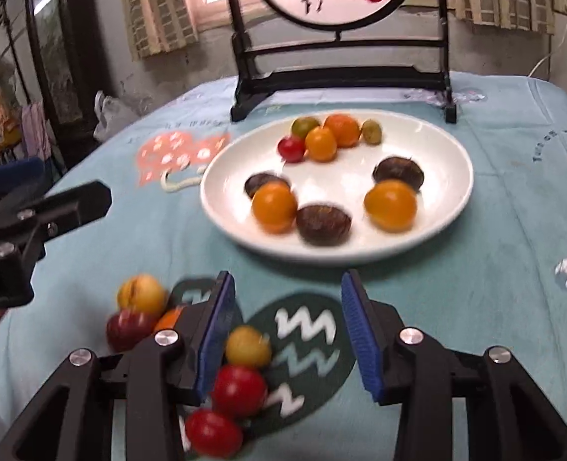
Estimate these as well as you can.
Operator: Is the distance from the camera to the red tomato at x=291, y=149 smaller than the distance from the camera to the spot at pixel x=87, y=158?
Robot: yes
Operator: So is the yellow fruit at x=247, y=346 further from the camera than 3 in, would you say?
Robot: yes
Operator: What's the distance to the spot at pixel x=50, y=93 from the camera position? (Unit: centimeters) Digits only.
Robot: 130.2
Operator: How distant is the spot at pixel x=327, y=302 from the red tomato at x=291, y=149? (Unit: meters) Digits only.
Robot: 0.185
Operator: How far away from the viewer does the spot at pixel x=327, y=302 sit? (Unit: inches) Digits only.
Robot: 8.0
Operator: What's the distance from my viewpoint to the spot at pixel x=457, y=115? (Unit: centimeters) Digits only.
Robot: 37.5
